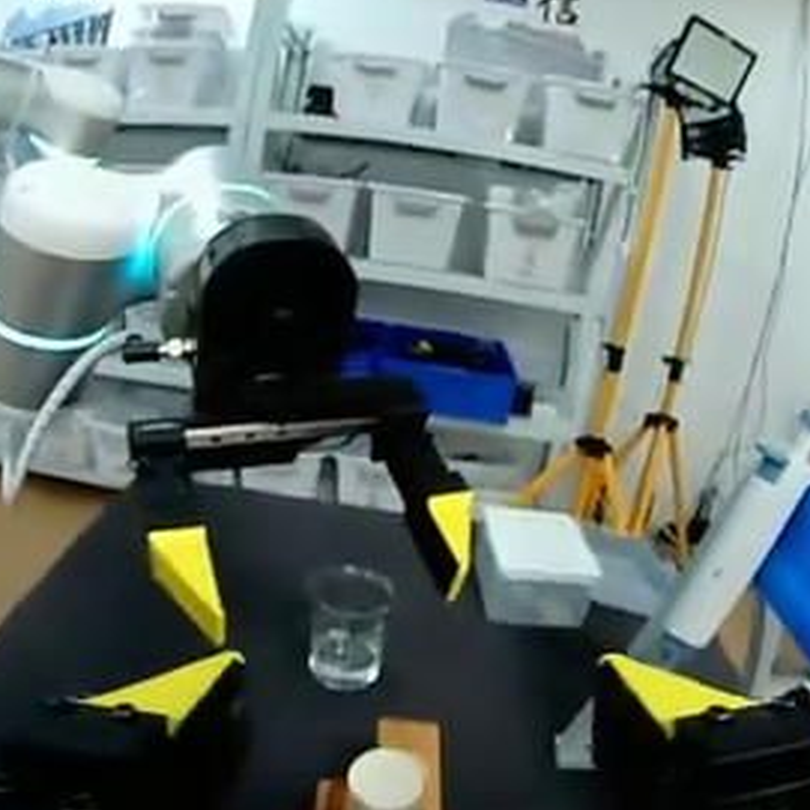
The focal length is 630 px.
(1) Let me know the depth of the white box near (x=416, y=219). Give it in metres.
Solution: The camera is 1.766 metres from the white box near (x=416, y=219).
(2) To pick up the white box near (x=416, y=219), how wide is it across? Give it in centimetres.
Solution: 24.6 centimetres wide.
